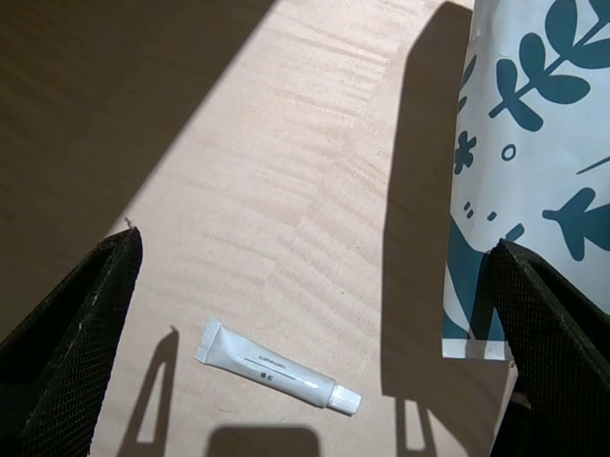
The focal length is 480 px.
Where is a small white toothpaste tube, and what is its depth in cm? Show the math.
Location: (277, 368)
Edges: (201, 338), (353, 413)
Size in the image = sqrt((353 - 201)^2 + (413 - 338)^2) = 169 px
Physical size: about 7.2 cm
Distance = focal length * physical size / size in the image = 480 * 7.2 / 169 = 20.4 cm
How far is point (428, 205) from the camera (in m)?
0.242
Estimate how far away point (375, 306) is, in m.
0.223
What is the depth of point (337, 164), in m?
0.248
